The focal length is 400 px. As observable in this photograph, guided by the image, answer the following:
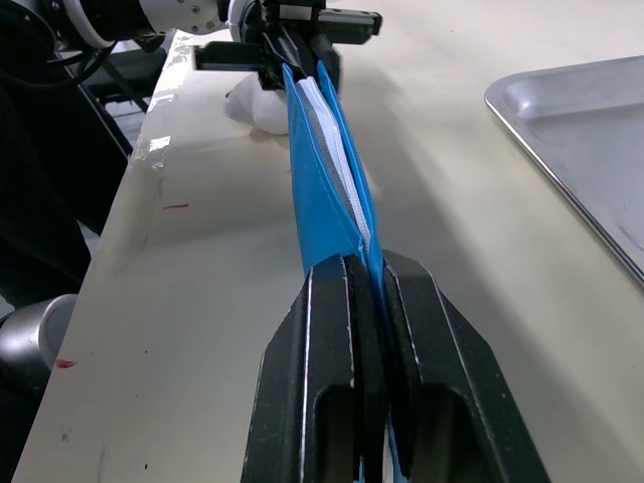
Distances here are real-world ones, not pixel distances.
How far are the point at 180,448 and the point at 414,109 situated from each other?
272 mm

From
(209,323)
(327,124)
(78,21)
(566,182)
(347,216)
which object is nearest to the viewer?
(347,216)

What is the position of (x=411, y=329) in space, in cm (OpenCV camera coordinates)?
(1.5, 1.5, 6.4)

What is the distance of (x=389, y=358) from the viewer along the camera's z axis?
6.6 cm

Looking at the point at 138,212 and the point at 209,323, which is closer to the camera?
the point at 209,323

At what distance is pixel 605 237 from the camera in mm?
188

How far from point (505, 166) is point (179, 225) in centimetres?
19.9

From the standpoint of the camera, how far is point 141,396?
0.155m

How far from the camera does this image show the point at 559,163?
23.2 centimetres

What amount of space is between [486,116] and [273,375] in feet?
0.928

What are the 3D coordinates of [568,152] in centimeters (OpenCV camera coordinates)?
(15.2, -5.2, 24.1)

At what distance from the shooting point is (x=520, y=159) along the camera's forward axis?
0.798ft

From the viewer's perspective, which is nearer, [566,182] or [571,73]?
[566,182]

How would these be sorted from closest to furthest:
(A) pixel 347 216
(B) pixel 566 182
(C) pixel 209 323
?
(A) pixel 347 216
(C) pixel 209 323
(B) pixel 566 182

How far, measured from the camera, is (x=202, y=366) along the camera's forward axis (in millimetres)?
162

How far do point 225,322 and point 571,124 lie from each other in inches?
10.11

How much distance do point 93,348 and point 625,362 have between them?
0.215m

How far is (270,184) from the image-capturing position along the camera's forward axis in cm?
25.5

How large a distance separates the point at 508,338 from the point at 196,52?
0.224 meters

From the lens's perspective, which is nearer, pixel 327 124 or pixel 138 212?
pixel 327 124

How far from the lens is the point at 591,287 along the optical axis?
6.66 inches

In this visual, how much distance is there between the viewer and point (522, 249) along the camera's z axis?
0.189 meters

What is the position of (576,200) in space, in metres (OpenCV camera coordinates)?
(0.136, -0.019, 0.208)
